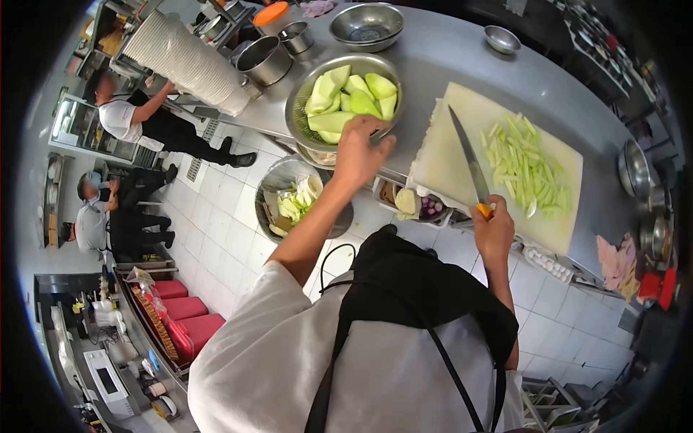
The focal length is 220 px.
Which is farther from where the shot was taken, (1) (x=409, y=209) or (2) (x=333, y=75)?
(1) (x=409, y=209)

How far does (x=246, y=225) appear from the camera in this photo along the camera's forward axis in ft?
5.366

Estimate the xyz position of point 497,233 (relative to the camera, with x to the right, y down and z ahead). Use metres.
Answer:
(0.245, 0.022, 0.318)

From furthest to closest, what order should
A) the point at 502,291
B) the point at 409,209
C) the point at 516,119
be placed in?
the point at 409,209 → the point at 516,119 → the point at 502,291

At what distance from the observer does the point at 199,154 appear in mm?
1350

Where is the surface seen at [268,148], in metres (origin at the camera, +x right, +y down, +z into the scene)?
(-0.709, -0.606, 1.703)

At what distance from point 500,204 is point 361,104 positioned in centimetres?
37.9

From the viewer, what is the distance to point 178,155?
2000 millimetres

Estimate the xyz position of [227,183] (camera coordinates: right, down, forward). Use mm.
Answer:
(-1097, -318, 1696)

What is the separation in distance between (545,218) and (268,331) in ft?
1.946

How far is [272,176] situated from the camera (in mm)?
986

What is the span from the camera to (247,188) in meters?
1.647

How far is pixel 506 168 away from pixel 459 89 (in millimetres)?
234

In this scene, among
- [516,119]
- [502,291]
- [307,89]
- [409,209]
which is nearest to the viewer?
[502,291]

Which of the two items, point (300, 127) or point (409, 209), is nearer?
point (300, 127)

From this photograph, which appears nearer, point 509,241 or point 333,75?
point 509,241

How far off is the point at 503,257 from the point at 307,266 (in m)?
0.343

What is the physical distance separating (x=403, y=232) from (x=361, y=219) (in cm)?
28.3

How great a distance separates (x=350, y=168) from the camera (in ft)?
1.069

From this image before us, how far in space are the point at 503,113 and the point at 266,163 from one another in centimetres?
168.8

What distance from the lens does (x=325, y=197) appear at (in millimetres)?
340

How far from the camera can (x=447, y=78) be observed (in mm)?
476

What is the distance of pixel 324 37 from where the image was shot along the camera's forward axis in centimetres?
60.7
